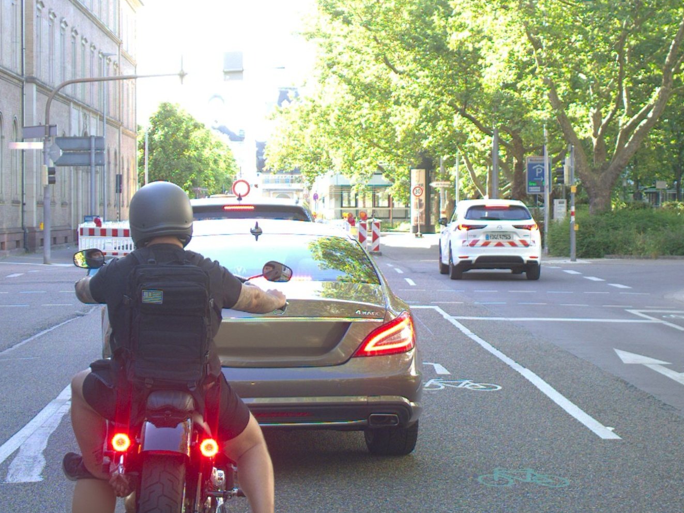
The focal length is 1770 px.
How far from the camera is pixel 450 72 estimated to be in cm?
6971

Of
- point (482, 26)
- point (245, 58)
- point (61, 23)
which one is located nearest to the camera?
point (245, 58)

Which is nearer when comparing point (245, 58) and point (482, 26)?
point (245, 58)

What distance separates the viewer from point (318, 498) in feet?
30.5

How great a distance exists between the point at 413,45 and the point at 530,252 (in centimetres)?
3540

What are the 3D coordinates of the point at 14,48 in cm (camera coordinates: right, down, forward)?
(-1045, -659, 5633)

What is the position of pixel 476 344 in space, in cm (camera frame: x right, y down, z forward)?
(152, 98, 2006)

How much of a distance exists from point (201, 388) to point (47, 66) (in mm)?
54906

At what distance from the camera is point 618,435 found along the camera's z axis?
12.0 metres

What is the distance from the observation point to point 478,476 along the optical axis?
10.2 m

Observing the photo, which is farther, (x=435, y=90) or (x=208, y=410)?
(x=435, y=90)

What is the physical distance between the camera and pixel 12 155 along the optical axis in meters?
55.1

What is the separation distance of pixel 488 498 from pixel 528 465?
4.22ft

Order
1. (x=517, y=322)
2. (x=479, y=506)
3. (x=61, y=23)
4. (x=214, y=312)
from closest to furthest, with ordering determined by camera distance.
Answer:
(x=214, y=312)
(x=479, y=506)
(x=517, y=322)
(x=61, y=23)

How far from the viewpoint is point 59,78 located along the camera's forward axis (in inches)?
2500

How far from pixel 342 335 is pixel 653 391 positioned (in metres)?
6.21

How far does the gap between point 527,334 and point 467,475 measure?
11.8 m

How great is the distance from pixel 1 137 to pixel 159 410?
48.1m

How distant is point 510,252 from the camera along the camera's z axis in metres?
36.3

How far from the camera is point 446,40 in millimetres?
68751

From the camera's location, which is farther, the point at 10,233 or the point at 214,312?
the point at 10,233

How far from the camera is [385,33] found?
246ft

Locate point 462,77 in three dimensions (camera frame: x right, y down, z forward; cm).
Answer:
(473, -695, 6953)
